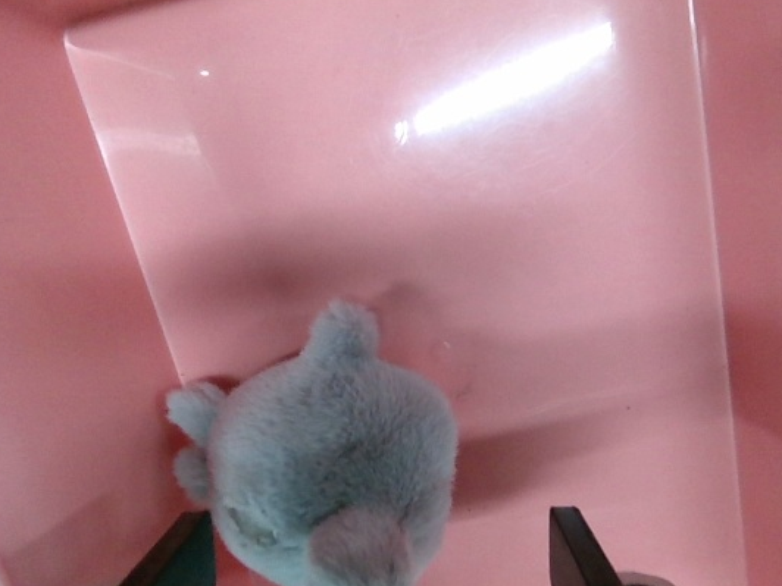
Quick one: is the pink bin at (594, 176) leftward of the tool tip? (yes/no)
Answer: No
Distance and direction, both horizontal and vertical, from the gripper's aim to the pale plush toy at (319, 464)?
Answer: To line the gripper up with the pale plush toy at (319, 464), it should move 1.9 centimeters left and 1.2 centimeters up.
Would the pink bin at (594, 176) remain out ahead of the end effector after it moves 10 centimeters forward? (yes/no)
Answer: No
